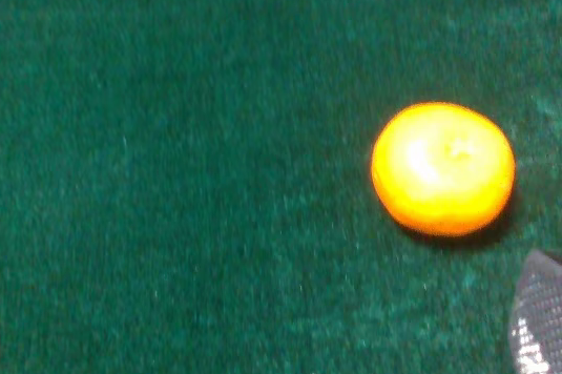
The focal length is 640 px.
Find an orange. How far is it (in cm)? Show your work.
Pixel: (443, 161)
Edge pixels: (435, 234), (450, 103)
Apparent size = √((450 - 435)² + (234 - 103)²) = 132 px
Real size ≈ 7.3 cm
Depth = focal length · real size / apparent size = 640 · 7.3 / 132 = 35.4 cm
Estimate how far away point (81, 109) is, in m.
0.41
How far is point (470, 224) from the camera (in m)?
0.34
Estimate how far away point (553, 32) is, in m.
0.43
